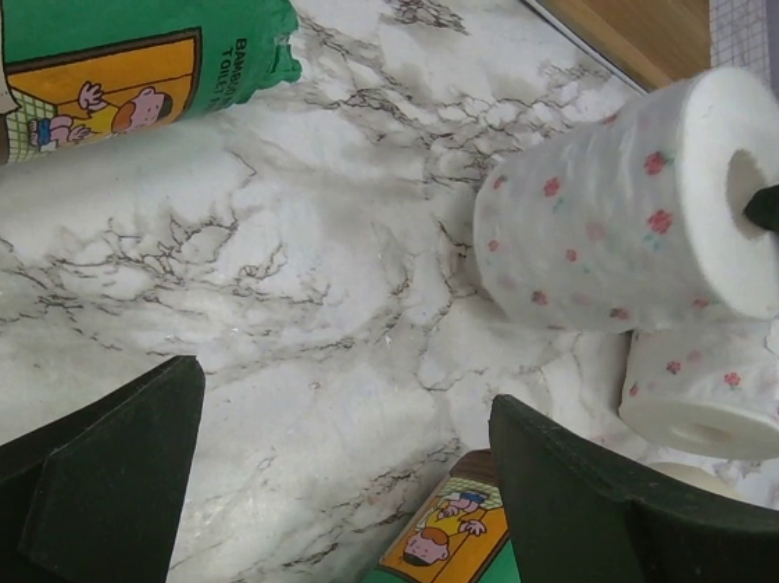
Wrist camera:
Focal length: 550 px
<question>If a second camera were placed far out along the first camera's view direction, facing back at it, which object would it see as closer, the white roll at (613, 228) or the green roll at (22, 79)?</question>
<answer>The white roll</answer>
<question>Turn the picture a quarter turn counterclockwise: would the green roll at (22, 79) be above or below the white roll at (613, 228)?</question>
<answer>Below</answer>
<question>From the camera's view, is it false that the white roll at (613, 228) is to the right of the gripper?</question>
<answer>No</answer>
<question>If you faced the camera, which of your ears, left or right, would be nearer to the green roll at (22, 79)?</question>
<answer>Right</answer>
<question>Would the green roll at (22, 79) take up less of the picture if it were relocated to the white roll at (613, 228)'s position?</question>
<answer>Yes</answer>
